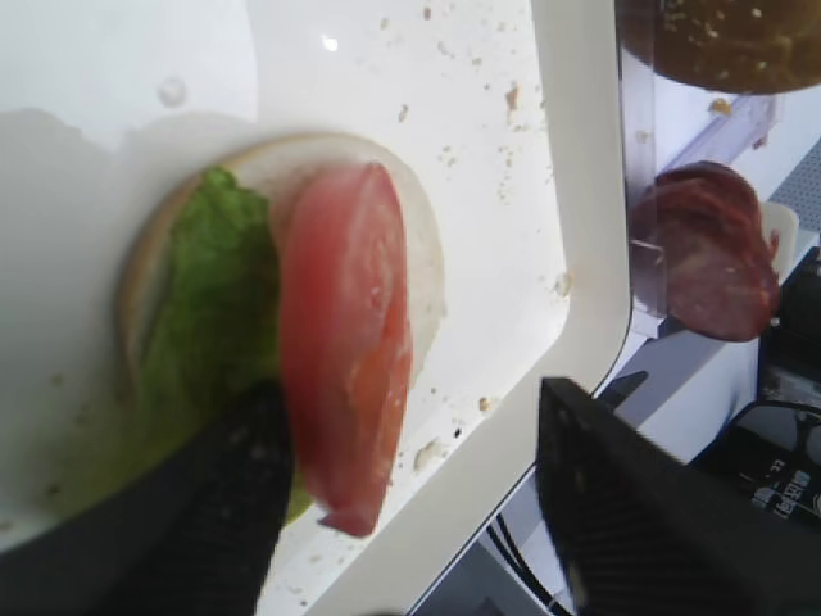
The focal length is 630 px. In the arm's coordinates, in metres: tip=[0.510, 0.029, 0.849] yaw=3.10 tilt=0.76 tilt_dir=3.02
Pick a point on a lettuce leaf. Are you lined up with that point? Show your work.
Lettuce leaf: at (211, 308)
Where the gripper would land if lowered straight down: (291, 342)
Error right in the image ≈ -0.018 m
Error up in the image ≈ 0.016 m
Image right, in the arm's axes = (cos(yaw), sin(yaw)) = (cos(3.10), sin(3.10)) = (-0.999, 0.042)
Image up, in the arm's axes = (-sin(yaw), cos(yaw)) = (-0.042, -0.999)
Move = error right × image right + error up × image up = -0.018 × (-0.999, 0.042) + 0.016 × (-0.042, -0.999) = (0.017, -0.017) m
Target = tip + move = (0.510, 0.029) + (0.017, -0.017) = (0.527, 0.012) m
Length of the move = √(0.017² + (-0.017)²) = 0.024 m
Lined up (within 0.02 m)? 0.024 ≥ 0.02, so no
